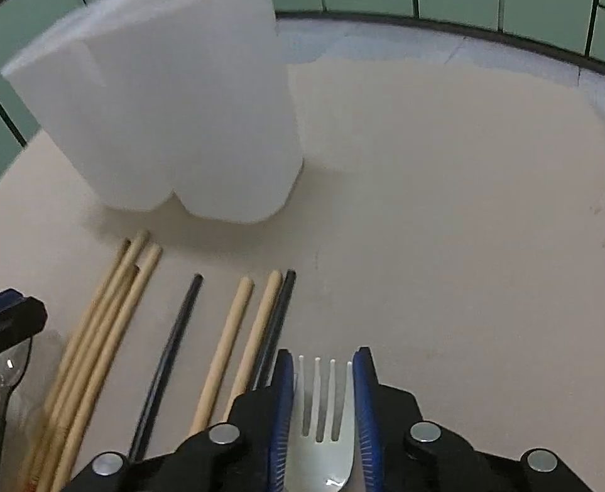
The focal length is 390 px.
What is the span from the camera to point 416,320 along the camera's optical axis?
0.479ft

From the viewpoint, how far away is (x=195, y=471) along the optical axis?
64 millimetres

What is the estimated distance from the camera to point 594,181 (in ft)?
0.54

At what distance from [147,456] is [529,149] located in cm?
24.8

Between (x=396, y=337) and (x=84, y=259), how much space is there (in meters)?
0.19

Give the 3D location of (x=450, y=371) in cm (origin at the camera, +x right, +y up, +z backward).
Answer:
(5.5, -4.6, -13.0)

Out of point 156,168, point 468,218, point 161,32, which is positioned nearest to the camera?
point 161,32

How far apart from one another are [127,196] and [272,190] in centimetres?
9.4

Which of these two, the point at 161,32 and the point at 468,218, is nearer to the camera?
the point at 161,32

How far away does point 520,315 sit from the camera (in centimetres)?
13.5

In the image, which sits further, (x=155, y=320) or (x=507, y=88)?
(x=507, y=88)

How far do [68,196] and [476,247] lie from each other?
0.29m

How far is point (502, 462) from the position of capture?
6.7 cm

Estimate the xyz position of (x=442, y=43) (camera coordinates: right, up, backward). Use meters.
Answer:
(0.535, 0.801, -1.289)

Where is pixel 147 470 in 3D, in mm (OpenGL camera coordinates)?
(-34, -48, -68)

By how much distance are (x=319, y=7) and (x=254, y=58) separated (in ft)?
5.94

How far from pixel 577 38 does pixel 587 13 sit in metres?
0.12

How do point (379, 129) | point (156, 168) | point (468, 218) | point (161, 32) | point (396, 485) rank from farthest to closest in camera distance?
point (379, 129) > point (156, 168) > point (468, 218) > point (161, 32) > point (396, 485)

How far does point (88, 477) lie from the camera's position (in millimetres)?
58

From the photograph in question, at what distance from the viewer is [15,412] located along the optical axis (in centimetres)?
15.6

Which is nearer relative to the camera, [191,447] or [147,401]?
[191,447]

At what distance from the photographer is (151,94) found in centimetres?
13.2

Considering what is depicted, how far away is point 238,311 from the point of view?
16.4 centimetres
